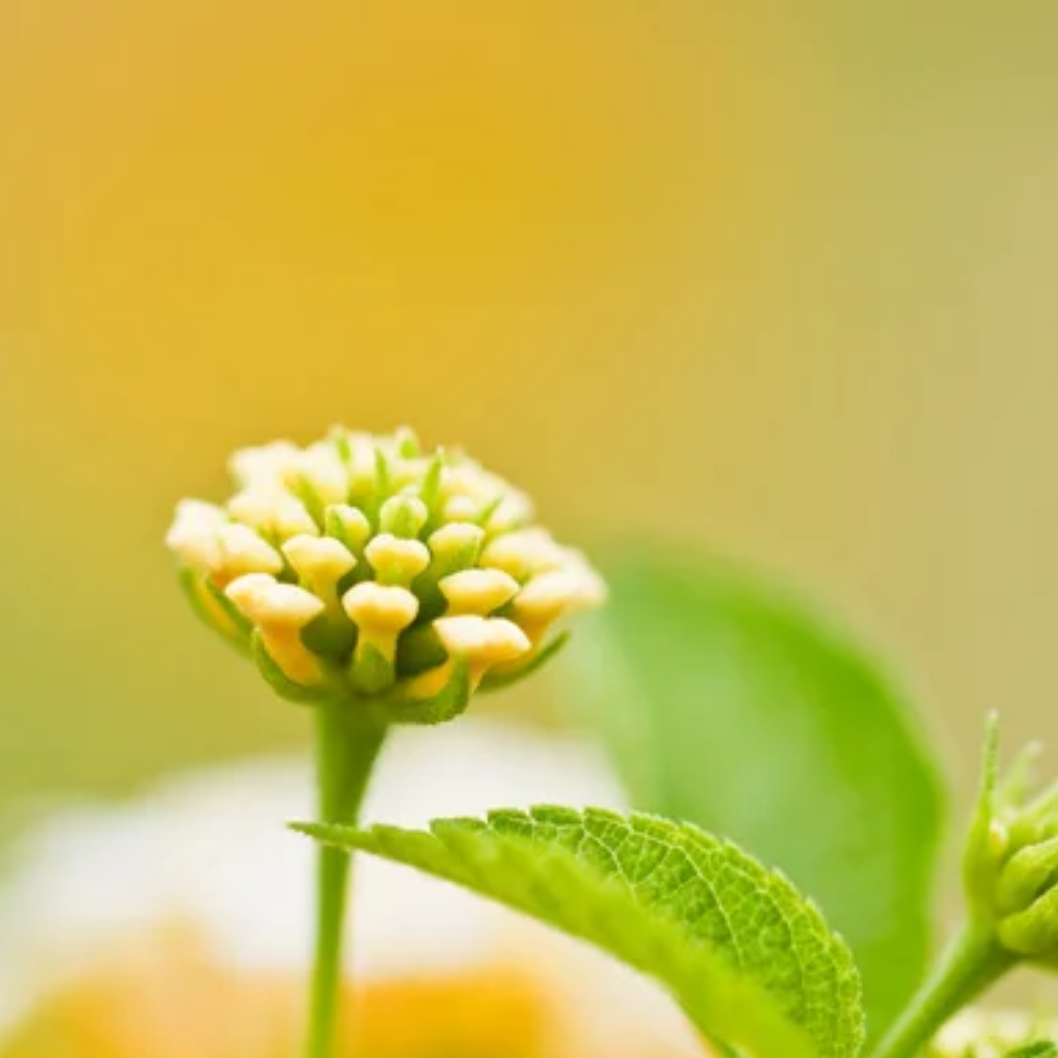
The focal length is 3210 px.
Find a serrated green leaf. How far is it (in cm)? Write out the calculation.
Location: (772, 748)
Edge pixels: (613, 566), (932, 940)
Size in pixels = √((932 − 613)² + (940 − 566)²) = 492 px
Real size ≈ 2.2 cm
Distance from the camera = focal length × real size / size in pixels = 3210 × 2.2 / 492 = 14.4 cm
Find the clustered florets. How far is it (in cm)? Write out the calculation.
Location: (381, 574)
Edge pixels: (172, 535), (596, 602)
Size in pixels = √((596 − 172)² + (602 − 535)²) = 429 px
Real size ≈ 1.6 cm
Distance from the camera = focal length × real size / size in pixels = 3210 × 1.6 / 429 = 12.0 cm
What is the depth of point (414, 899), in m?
0.177
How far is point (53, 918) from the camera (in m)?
0.176
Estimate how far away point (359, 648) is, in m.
0.116
